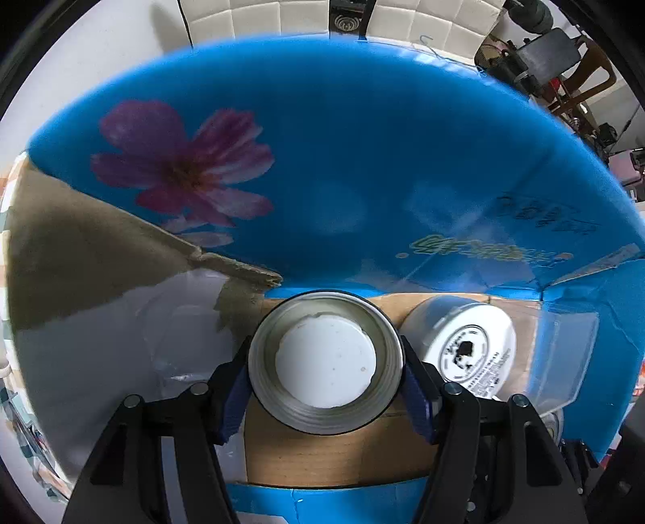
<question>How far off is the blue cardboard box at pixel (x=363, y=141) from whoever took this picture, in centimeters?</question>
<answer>About 4.6 cm.</answer>
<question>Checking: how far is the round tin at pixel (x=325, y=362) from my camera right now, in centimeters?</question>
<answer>About 9.9 cm.</answer>
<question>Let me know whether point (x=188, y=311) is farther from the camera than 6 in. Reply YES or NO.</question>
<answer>NO</answer>
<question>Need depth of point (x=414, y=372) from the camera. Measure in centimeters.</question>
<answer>It's roughly 8.7 cm from the lens.</answer>
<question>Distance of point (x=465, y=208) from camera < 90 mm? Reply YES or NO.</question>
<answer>YES</answer>
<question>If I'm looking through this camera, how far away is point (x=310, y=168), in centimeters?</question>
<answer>It's roughly 5.4 cm from the lens.</answer>
